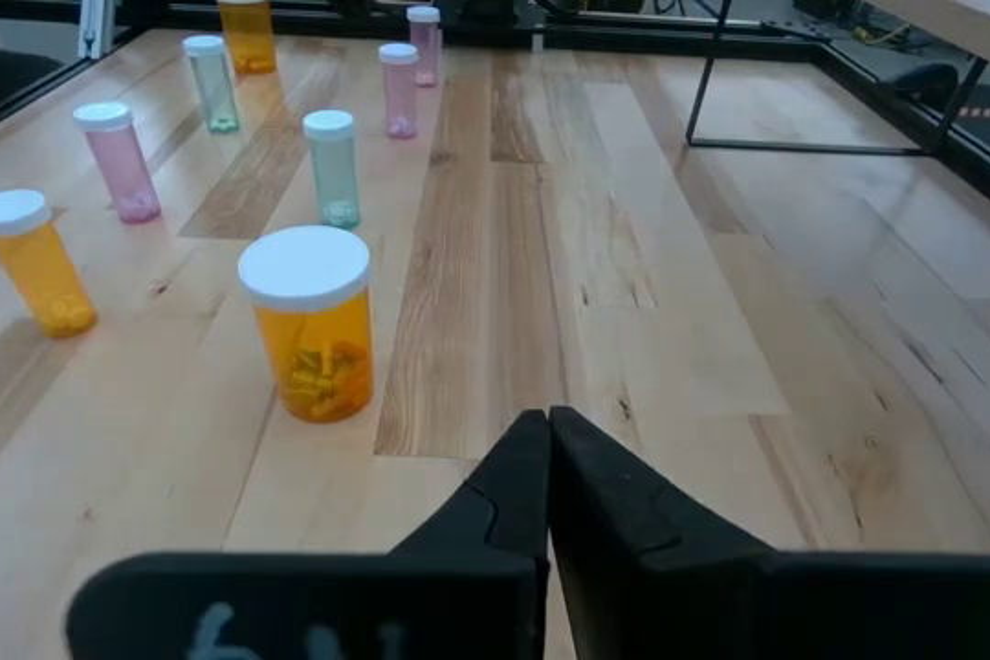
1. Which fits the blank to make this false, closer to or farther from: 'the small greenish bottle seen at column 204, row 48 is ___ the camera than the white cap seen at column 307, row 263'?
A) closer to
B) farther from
A)
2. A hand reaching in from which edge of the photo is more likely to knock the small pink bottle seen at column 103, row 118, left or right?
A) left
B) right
A)
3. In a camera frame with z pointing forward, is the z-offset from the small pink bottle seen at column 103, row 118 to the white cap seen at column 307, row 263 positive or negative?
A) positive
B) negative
B)
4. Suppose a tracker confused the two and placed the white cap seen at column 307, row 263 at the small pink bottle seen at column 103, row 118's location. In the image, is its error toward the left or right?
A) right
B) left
B)
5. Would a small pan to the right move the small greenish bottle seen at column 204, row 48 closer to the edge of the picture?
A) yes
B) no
A)
